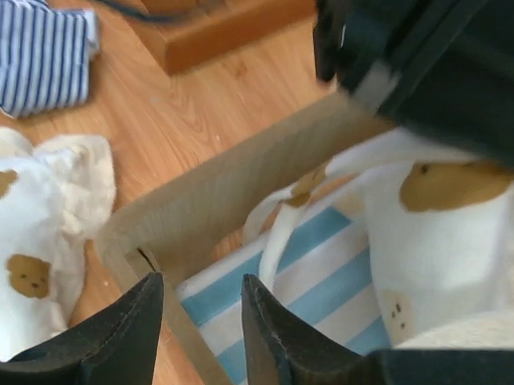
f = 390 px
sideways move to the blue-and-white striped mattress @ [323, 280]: 7 cm right
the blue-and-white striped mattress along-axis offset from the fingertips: 6 cm
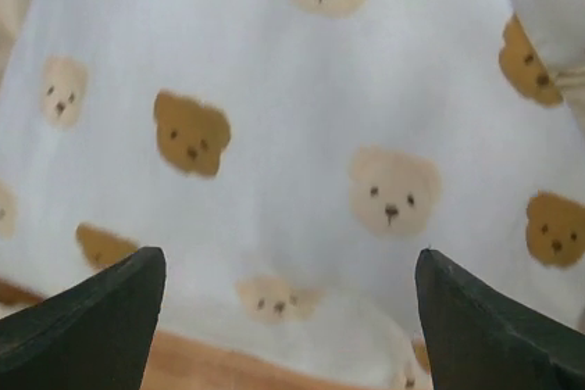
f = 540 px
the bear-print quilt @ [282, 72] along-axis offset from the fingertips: 8 cm
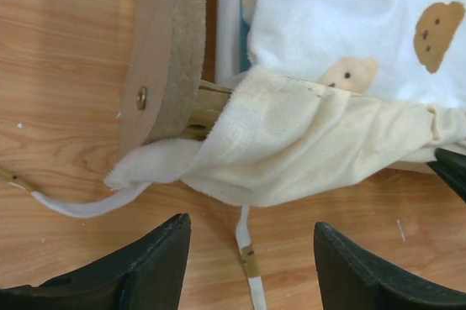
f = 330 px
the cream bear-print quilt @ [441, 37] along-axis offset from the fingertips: 11 cm
